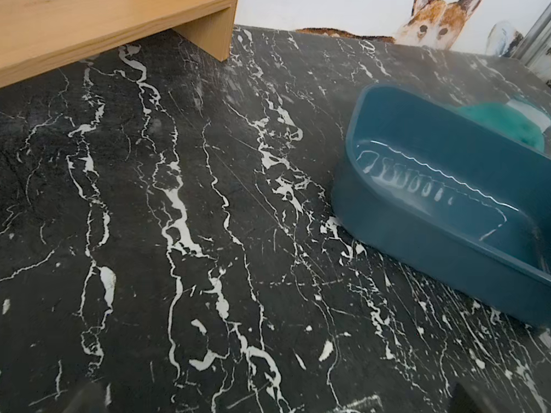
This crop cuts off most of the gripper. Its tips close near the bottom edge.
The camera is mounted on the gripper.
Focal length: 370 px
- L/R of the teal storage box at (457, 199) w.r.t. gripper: Right.
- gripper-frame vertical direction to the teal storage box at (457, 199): Down.
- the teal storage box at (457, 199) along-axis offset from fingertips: 27.5 cm.
